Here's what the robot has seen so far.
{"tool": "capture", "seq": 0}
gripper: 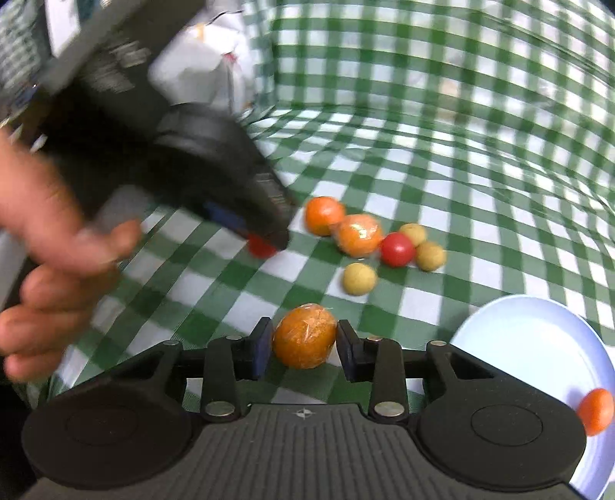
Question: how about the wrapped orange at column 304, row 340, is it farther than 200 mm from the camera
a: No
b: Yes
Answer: a: No

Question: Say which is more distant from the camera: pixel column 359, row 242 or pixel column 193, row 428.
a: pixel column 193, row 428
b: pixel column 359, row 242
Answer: b: pixel column 359, row 242

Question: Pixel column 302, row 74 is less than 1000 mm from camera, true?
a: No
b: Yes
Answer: b: Yes

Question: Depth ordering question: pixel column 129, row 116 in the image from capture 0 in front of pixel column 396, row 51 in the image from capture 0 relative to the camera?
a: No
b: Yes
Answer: b: Yes

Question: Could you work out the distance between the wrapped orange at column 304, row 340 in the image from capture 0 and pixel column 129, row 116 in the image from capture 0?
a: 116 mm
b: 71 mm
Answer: a: 116 mm

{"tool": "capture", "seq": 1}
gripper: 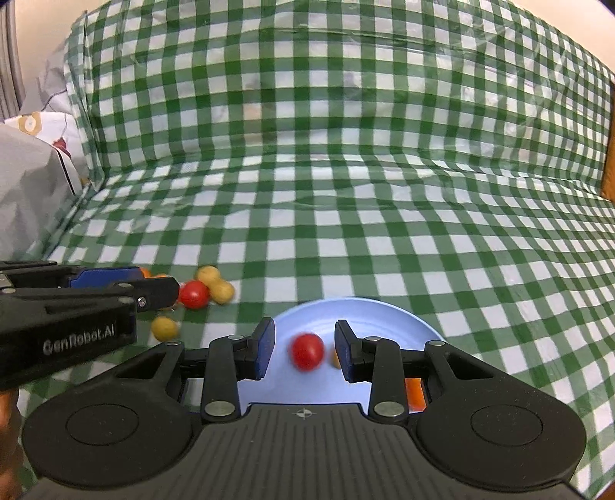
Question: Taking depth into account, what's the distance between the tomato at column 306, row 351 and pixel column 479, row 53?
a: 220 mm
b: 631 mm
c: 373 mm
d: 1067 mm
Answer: b: 631 mm

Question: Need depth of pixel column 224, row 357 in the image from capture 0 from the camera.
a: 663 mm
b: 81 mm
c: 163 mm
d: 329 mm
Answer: b: 81 mm

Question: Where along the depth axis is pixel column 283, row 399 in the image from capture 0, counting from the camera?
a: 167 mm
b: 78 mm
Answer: a: 167 mm

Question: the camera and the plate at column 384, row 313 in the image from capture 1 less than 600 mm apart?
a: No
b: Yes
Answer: b: Yes

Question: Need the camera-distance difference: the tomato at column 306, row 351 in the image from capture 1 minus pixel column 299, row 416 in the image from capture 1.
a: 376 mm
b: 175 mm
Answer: b: 175 mm

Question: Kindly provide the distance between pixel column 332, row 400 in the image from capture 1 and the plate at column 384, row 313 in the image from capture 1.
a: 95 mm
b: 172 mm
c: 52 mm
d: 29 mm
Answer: a: 95 mm

